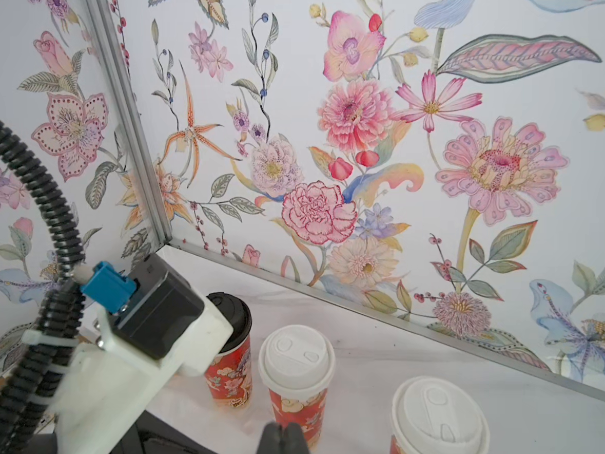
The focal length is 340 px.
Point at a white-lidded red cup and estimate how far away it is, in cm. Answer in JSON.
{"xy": [297, 359], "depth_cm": 38.8}
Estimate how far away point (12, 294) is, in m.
0.664
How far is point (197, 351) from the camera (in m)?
0.146
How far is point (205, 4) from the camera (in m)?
0.577
